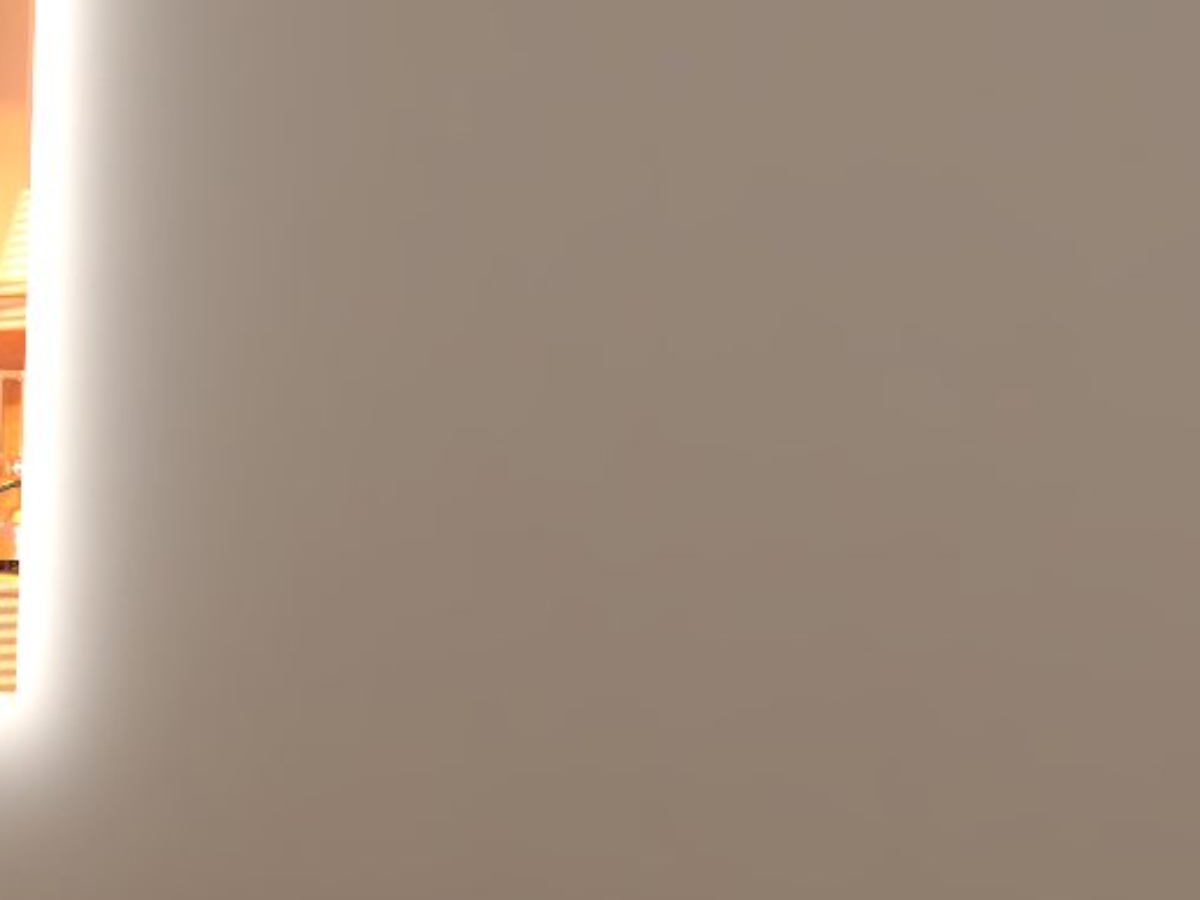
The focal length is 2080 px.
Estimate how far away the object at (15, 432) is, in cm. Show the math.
Edges: (13, 375), (13, 479)
Real span ≈ 31.2 cm
Span in the image = 479 - 375 = 104 px
Distance from the camera = focal length * real span / span in the image = 2080 * 31.2 / 104 = 624.0 cm
